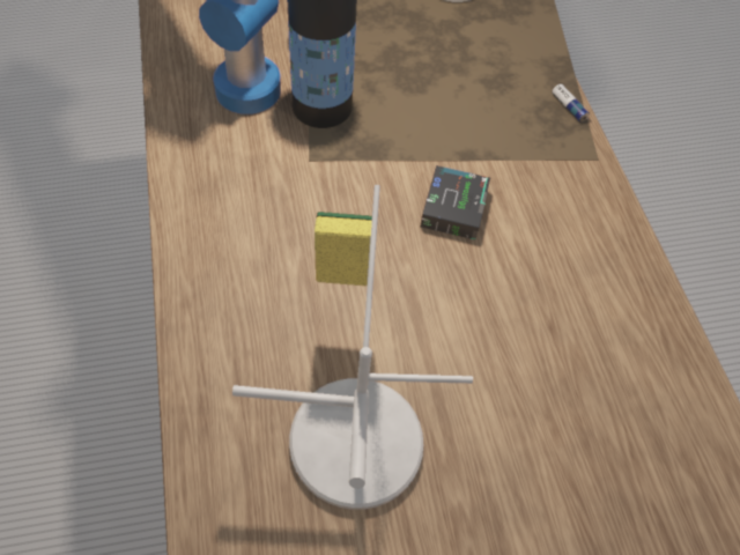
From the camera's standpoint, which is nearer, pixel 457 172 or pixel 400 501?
pixel 400 501

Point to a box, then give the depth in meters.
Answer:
(454, 202), 0.950 meters

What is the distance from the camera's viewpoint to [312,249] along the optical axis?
934 millimetres

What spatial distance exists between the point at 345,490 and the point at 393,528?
6.2 cm

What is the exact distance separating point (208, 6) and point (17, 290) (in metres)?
1.284

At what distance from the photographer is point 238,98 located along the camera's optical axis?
1026 millimetres

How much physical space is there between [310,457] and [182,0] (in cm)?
80.1

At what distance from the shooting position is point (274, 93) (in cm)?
104.7

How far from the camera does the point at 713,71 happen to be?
2498 mm

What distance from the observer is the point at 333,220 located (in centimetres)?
72.8

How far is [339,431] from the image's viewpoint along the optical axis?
0.790m

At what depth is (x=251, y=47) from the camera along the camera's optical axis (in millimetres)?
980

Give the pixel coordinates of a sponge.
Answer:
(342, 248)

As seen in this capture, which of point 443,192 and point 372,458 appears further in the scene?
point 443,192

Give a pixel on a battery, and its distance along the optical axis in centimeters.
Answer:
(570,103), 107.5 centimeters

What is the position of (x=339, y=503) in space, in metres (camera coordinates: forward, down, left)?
(0.751, 0.232, 0.032)

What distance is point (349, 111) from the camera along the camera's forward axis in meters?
1.055

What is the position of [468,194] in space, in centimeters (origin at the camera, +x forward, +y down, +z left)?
(95.8, -10.7, -12.8)

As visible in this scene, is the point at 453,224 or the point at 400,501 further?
the point at 453,224

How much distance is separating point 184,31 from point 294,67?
0.276m
